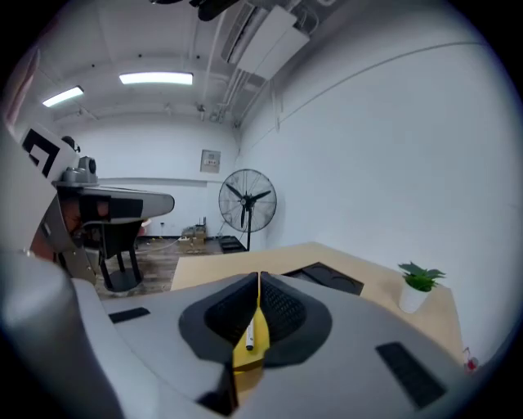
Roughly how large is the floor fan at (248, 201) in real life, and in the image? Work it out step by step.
True size ≈ 74.0 cm
Opposite edges: (229, 177), (266, 224)
Apparent size = √((266 − 229)² + (224 − 177)²) = 60 px
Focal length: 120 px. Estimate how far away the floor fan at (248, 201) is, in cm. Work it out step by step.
Distance = focal length × true size ÷ apparent size = 120 × 74.0 ÷ 60 = 148.0 cm
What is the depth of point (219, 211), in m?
2.930
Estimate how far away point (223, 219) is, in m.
2.990
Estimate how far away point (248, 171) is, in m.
1.398
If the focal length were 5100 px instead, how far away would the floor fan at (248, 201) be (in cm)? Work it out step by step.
Distance = focal length × true size ÷ apparent size = 5100 × 74.0 ÷ 60 = 6290.0 cm
